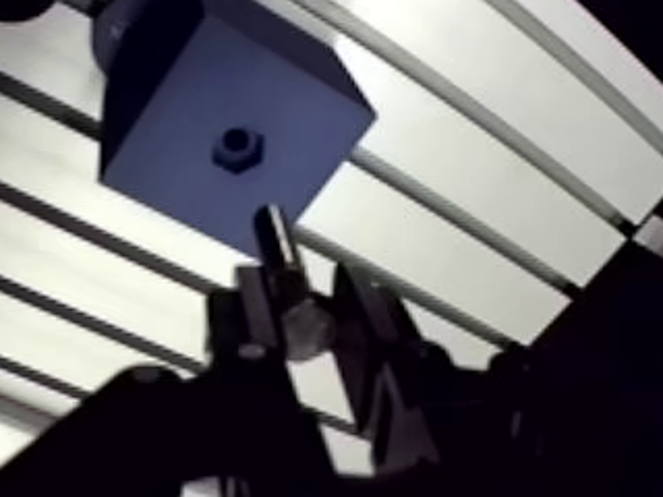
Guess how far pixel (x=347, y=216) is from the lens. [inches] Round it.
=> approximately 16 inches
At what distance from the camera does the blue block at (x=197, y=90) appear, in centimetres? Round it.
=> approximately 27 centimetres
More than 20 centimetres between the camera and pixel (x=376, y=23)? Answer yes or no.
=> yes
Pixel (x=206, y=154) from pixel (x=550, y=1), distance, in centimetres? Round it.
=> approximately 19 centimetres
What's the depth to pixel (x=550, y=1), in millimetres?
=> approximately 353 millimetres
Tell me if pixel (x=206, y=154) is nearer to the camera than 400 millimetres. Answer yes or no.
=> yes
